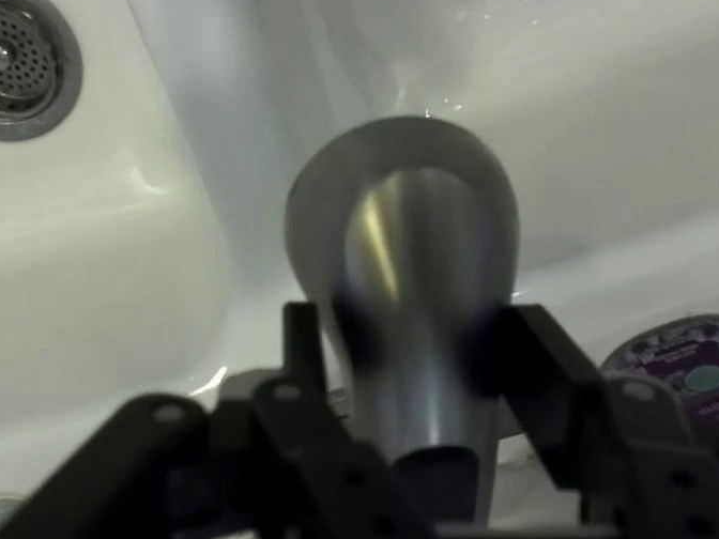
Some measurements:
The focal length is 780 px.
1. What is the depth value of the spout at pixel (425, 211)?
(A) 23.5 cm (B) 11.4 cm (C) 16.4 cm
(C) 16.4 cm
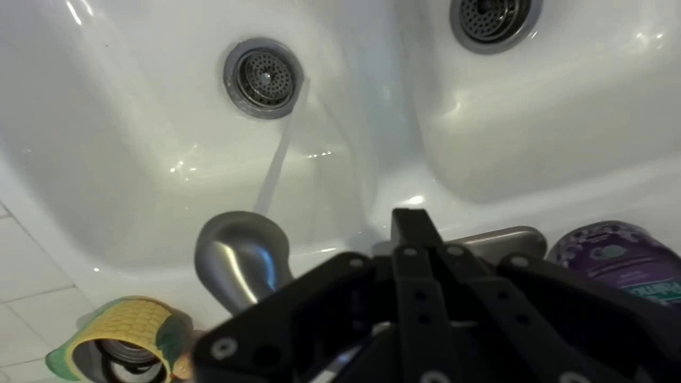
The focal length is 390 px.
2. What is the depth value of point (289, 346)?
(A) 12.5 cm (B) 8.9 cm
(B) 8.9 cm
